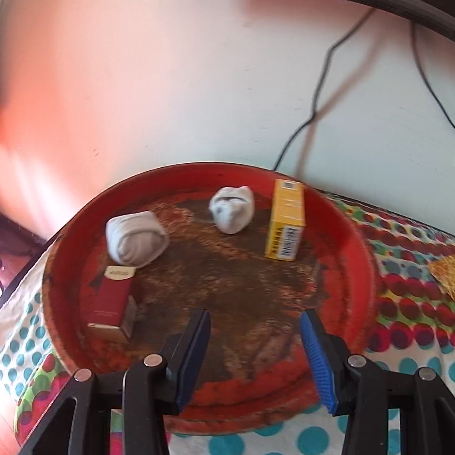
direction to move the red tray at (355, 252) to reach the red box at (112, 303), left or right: left
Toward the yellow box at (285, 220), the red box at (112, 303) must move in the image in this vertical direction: up.
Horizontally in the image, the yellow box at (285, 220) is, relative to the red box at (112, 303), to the right.
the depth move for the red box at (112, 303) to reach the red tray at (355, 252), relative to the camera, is farther
